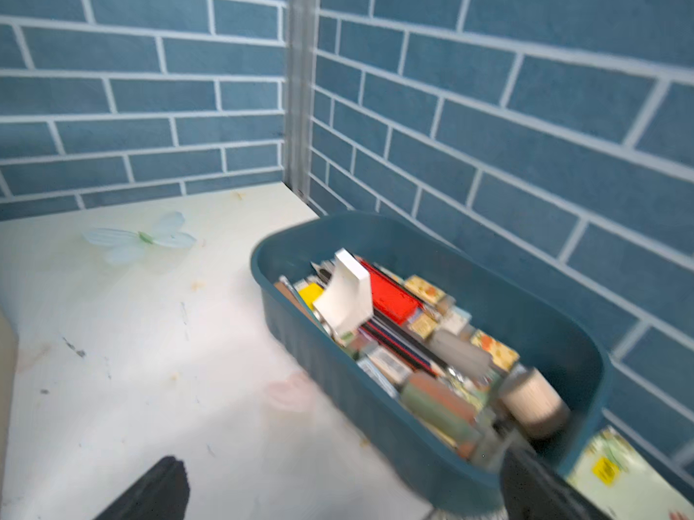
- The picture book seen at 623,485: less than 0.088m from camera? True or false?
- False.
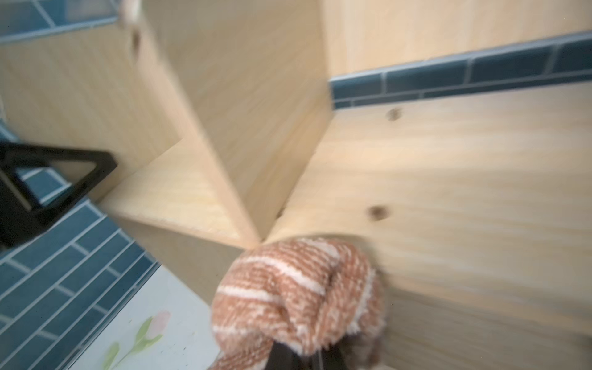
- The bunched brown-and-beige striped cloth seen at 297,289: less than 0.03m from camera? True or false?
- False.
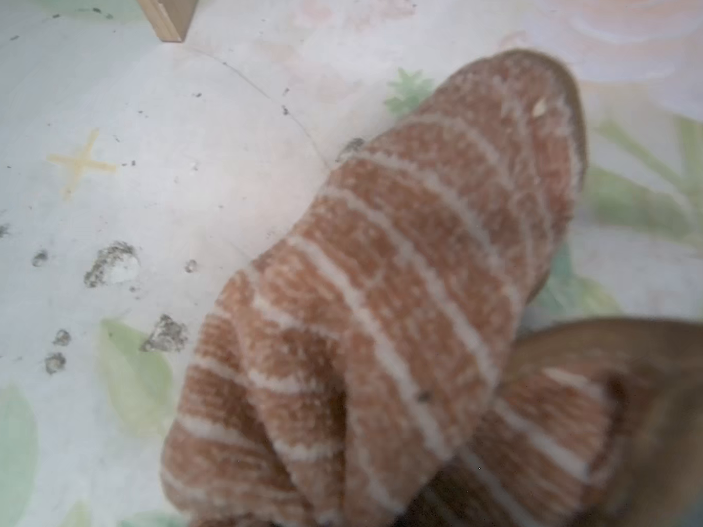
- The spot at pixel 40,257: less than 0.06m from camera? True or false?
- False.
